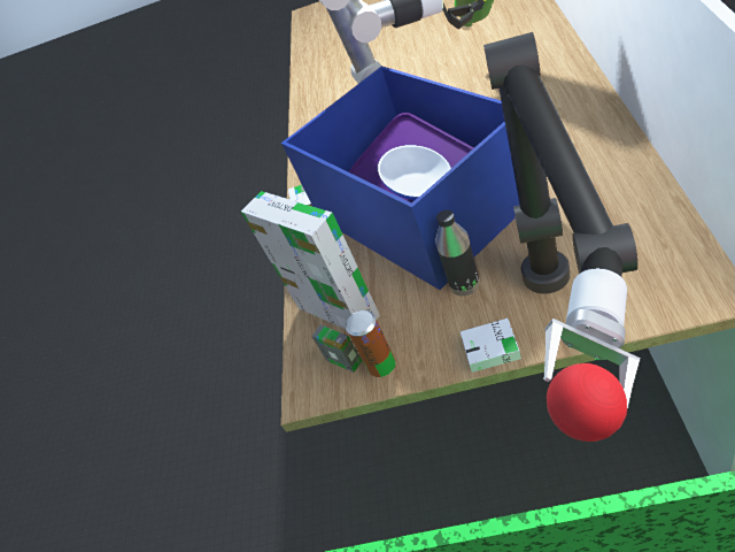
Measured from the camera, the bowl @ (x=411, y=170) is one hundred twenty-eight centimetres away.
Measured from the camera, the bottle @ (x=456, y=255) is one hundred twelve centimetres away.
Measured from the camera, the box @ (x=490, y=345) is one hundred seven centimetres away.
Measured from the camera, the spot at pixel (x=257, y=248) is two hundred sixty-six centimetres away.
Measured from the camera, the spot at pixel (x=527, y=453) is one hundred seventy-two centimetres away.
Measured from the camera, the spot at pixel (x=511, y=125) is ninety-five centimetres away.
